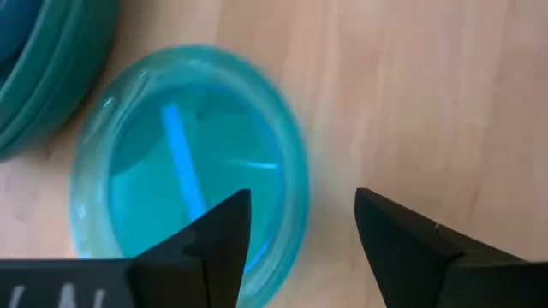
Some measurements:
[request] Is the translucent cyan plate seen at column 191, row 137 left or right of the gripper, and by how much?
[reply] 2.4 inches to the left.
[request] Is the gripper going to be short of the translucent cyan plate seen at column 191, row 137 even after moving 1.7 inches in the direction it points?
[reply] Yes.
